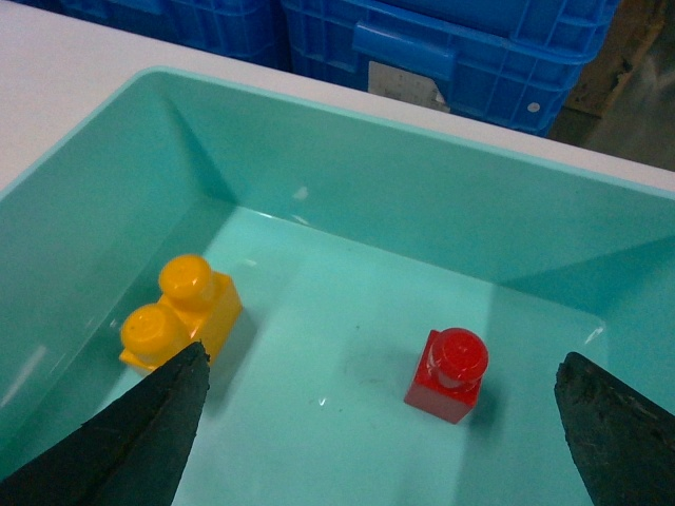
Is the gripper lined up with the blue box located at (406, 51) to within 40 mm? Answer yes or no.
No
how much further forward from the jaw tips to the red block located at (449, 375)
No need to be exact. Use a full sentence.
For the fingertips to be even with the red block located at (449, 375), the arm must advance 65 mm.
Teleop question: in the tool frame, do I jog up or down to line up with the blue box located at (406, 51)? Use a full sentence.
For pointing at the blue box located at (406, 51), the required vertical shift in the gripper's own frame is up.
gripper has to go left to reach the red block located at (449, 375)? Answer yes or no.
No
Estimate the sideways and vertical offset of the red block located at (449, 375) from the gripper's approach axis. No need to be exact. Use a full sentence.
The sideways and vertical offset from the gripper's axis to the red block located at (449, 375) is 39 mm right and 69 mm down.
